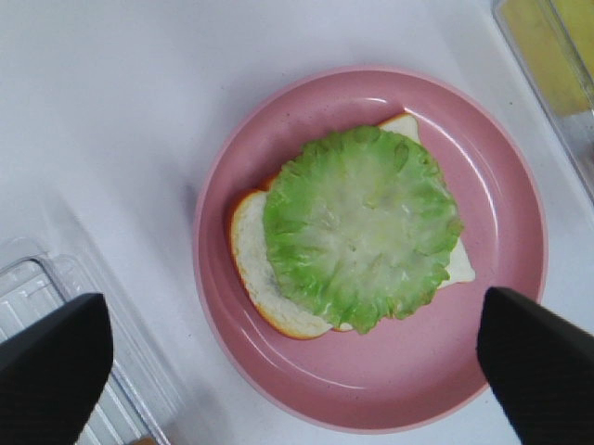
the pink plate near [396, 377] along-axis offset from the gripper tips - 13 centimetres
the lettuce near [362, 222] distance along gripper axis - 14 centimetres
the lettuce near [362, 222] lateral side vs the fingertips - right
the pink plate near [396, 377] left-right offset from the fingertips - 7 centimetres right
